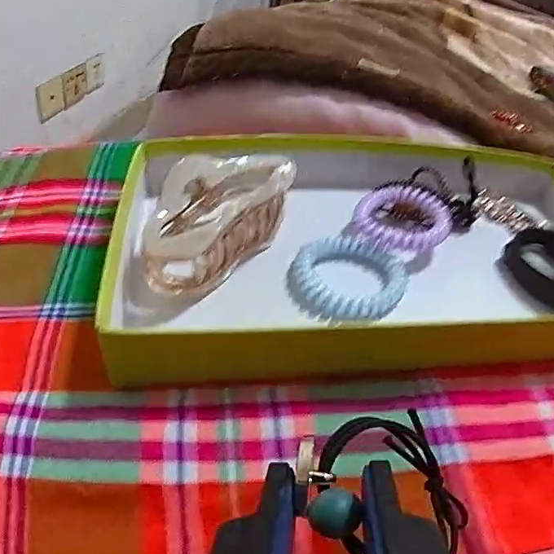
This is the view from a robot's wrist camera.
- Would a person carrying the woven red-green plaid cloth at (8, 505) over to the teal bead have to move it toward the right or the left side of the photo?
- Right
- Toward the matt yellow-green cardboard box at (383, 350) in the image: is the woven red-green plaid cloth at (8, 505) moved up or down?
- Up
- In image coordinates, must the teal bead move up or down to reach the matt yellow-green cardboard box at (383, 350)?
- Up
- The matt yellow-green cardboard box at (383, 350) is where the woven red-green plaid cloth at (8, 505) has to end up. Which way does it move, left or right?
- Right
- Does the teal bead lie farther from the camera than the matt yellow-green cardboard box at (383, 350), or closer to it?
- Closer
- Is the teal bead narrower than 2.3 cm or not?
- Yep
